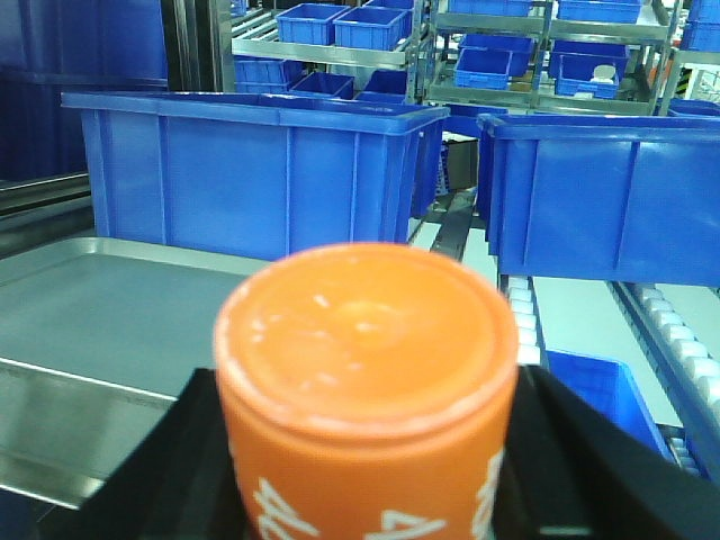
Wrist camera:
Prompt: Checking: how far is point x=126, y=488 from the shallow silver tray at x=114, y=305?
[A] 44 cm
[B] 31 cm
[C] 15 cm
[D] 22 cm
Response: [A] 44 cm

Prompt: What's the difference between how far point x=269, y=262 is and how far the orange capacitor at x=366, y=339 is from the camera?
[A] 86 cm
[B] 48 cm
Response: [B] 48 cm

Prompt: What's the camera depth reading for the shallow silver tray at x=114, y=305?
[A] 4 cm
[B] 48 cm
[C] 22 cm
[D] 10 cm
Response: [B] 48 cm

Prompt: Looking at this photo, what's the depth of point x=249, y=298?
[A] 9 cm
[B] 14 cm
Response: [A] 9 cm

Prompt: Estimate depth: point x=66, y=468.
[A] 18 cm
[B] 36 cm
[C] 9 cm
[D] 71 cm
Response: [B] 36 cm

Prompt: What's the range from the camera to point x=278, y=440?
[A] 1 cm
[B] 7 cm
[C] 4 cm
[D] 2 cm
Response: [B] 7 cm

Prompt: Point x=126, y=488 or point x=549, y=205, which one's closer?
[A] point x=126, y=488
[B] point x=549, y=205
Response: [A] point x=126, y=488

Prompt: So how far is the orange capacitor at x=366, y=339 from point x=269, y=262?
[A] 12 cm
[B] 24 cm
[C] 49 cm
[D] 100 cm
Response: [C] 49 cm

